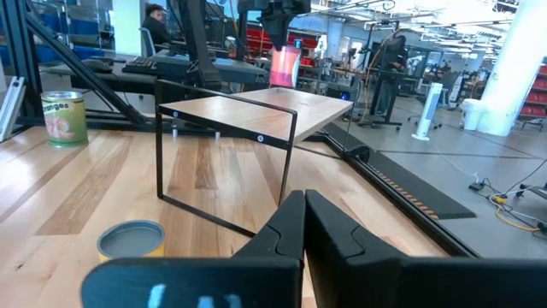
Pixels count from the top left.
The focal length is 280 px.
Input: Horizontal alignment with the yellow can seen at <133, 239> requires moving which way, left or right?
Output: left
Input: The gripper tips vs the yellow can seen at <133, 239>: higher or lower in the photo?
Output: higher
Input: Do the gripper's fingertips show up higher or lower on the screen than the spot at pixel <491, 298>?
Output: higher
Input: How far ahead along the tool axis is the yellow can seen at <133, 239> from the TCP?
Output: 0.157 m
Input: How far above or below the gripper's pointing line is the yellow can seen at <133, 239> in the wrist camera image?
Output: down 0.136 m
